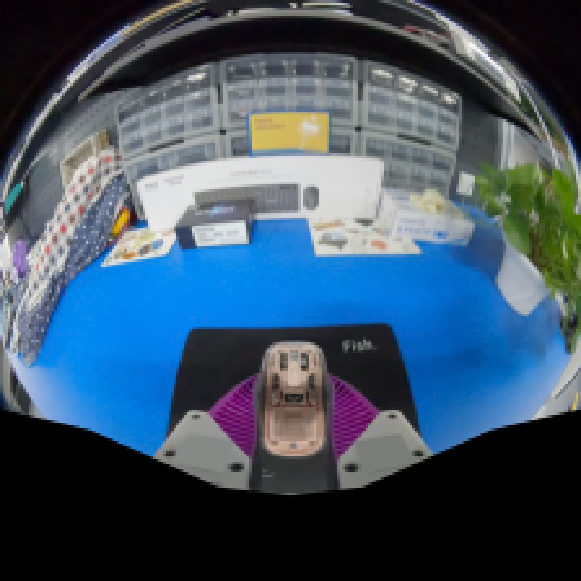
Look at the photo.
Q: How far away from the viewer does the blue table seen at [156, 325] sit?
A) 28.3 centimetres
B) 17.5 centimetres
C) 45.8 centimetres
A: A)
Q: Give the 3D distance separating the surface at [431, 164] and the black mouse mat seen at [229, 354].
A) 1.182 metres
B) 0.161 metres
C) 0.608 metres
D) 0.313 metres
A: C)
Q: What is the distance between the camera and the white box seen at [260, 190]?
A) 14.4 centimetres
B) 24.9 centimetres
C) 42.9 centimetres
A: C)
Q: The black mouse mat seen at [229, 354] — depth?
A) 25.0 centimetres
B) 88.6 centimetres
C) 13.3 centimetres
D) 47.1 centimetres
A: A)
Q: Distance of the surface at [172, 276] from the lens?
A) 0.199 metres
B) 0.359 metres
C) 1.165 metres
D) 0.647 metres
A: B)
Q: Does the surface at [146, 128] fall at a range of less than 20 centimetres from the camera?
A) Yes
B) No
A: B)
